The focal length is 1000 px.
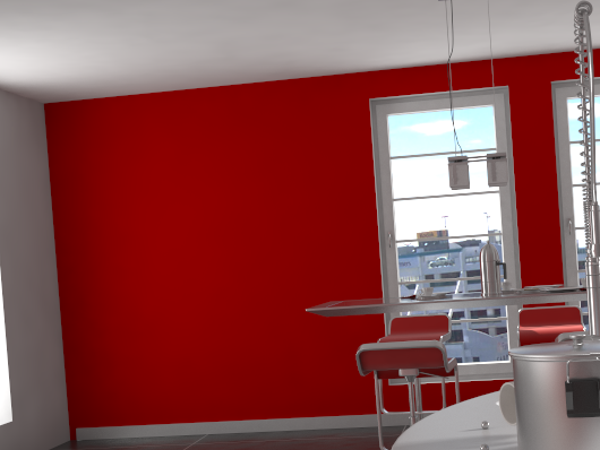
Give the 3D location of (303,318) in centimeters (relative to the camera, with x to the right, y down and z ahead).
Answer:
(3, 69, 742)

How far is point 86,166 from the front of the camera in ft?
25.5

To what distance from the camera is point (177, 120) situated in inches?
301

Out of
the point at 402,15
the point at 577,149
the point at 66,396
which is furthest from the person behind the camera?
the point at 66,396

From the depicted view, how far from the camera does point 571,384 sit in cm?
124

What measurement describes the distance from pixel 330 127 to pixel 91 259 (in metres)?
2.09

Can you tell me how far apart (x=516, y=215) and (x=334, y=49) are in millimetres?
1800

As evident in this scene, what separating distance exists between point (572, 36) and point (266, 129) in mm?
2280

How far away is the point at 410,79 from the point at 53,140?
276cm

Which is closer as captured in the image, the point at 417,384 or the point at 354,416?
the point at 417,384

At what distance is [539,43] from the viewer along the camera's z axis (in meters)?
6.79

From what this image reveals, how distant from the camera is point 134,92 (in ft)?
25.0

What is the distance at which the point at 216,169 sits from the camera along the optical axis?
298 inches

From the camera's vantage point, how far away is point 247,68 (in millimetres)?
7003

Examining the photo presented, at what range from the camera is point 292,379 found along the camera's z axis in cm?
743

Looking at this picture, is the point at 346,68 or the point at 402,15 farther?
the point at 346,68

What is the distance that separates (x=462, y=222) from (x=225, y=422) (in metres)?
2.31

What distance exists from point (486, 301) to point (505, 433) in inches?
123

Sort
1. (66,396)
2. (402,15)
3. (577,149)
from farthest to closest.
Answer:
(66,396)
(577,149)
(402,15)

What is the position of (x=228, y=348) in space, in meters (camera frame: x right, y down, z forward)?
(-0.54, 0.93, 7.53)

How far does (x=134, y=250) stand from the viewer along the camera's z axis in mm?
7680

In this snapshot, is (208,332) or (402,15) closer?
(402,15)

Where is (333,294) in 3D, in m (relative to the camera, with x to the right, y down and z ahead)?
(0.25, 0.51, 7.39)
